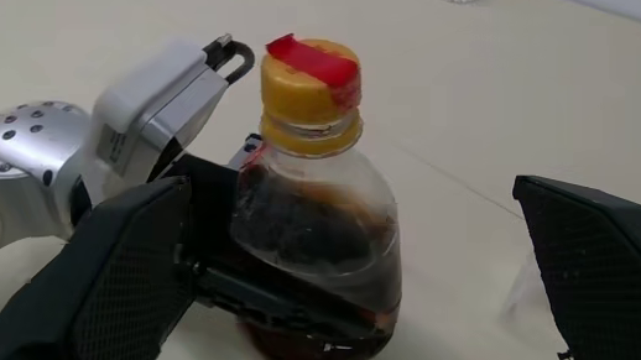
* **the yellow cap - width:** 1 in.
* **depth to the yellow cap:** 5 in.
